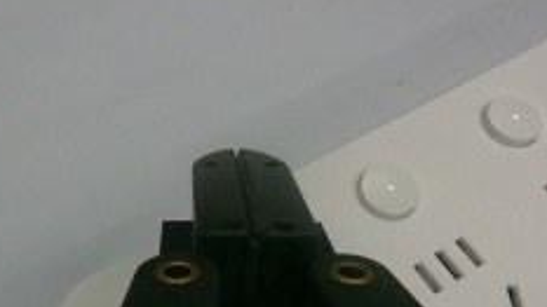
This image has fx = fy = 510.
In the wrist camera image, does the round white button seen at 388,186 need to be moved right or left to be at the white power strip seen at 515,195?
Right
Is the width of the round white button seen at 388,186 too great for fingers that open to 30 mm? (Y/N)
N
